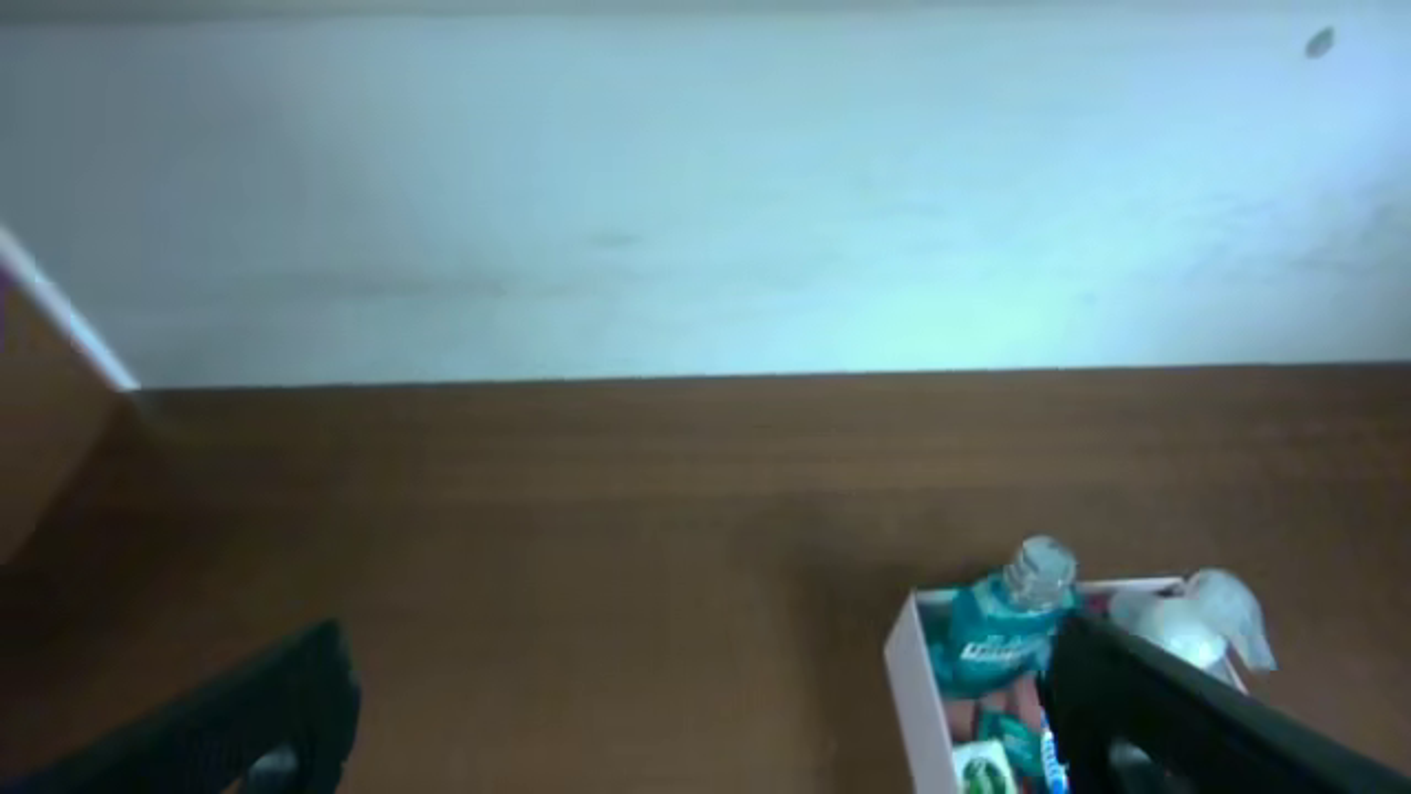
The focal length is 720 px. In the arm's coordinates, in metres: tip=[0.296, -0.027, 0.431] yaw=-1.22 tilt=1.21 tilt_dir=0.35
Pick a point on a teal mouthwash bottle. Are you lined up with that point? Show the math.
Teal mouthwash bottle: pixel (1010, 607)
Where the gripper would land if it went straight down: below the image
Gap right in the image ≈ 0.181 m
Gap up in the image ≈ 0.158 m
Image right, in the arm's axes = (cos(yaw), sin(yaw)) = (cos(-1.22), sin(-1.22)) = (0.344, -0.939)
Image up, in the arm's axes = (-sin(yaw), cos(yaw)) = (0.939, 0.344)
Move = gap right × image right + gap up × image up = 0.181 × (0.344, -0.939) + 0.158 × (0.939, 0.344) = (0.211, -0.116) m
Goal = tip + move = (0.296, -0.027) + (0.211, -0.116) = (0.507, -0.143) m
Length of the move = √(0.211² + (-0.116)²) = 0.241 m
Lined up (within 0.02 m)? 0.241 ≥ 0.02, so no
